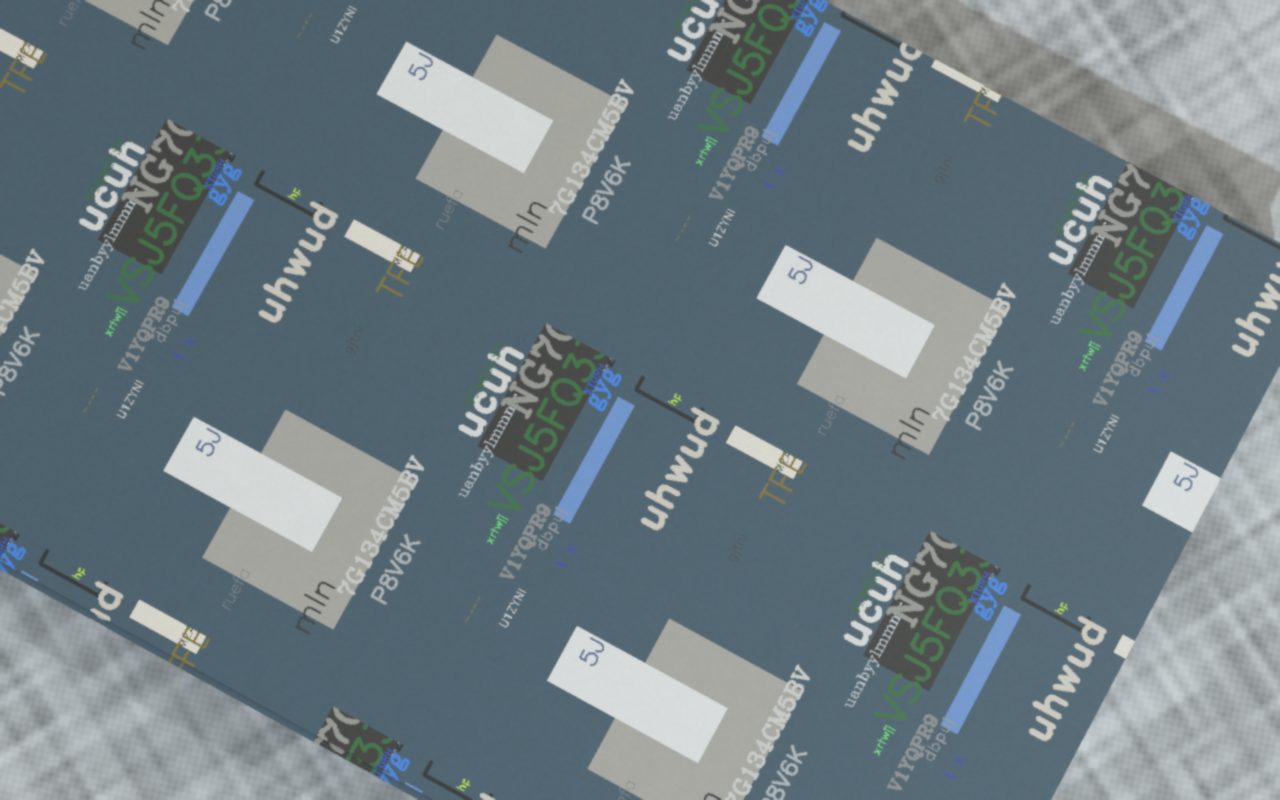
- Quick one: depth of the spot at pixel column 1168, row 41?
- 20.0 inches
- What's the camera's distance to the spot at pixel column 562, row 144?
- 19.1 inches
- How far off is the spot at pixel column 588, row 78 from whoever took this picture?
- 19.1 inches
